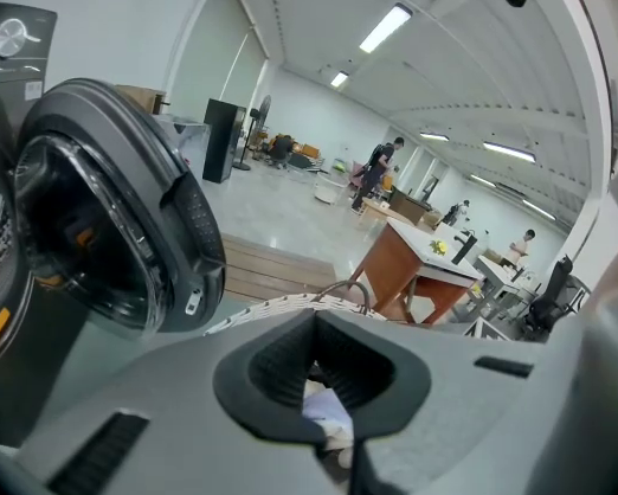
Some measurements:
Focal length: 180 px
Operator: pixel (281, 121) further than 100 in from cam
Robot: Yes
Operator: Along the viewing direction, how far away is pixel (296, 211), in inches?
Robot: Approx. 96.7 in
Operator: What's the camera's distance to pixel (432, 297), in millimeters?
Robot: Approx. 1069 mm
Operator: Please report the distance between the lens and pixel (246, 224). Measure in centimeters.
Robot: Approx. 173.2 cm
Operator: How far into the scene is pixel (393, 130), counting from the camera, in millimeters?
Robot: Approx. 4283 mm
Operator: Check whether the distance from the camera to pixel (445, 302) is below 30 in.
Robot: No
